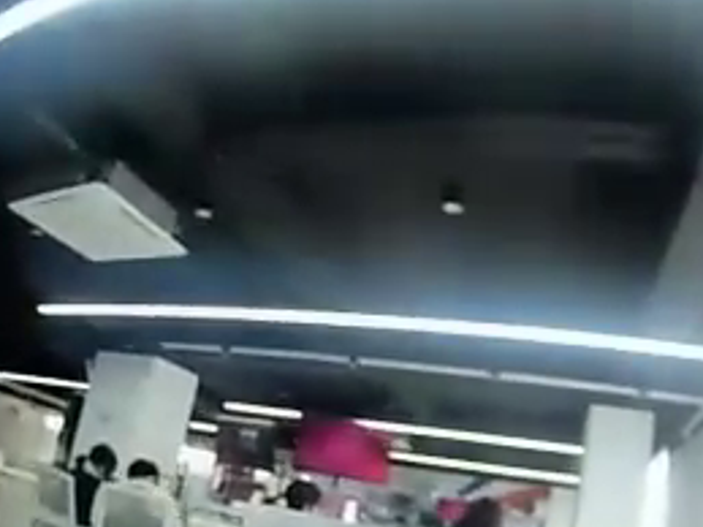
**Question:** does the camera sit more than 310 centimetres from the point at (256,403)
Return a boolean.
**Answer:** True

**Question:** does the camera sit more than 400 centimetres from the point at (568,39)
Return a boolean.
**Answer:** False

**Question:** does the camera sit more than 600 centimetres from the point at (560,96)
Return a boolean.
**Answer:** False

**Question:** does the camera sit more than 170 centimetres from the point at (169,107)
Return a boolean.
**Answer:** True

**Question:** does the camera sit more than 100 centimetres from the point at (373,47)
Return a boolean.
**Answer:** True

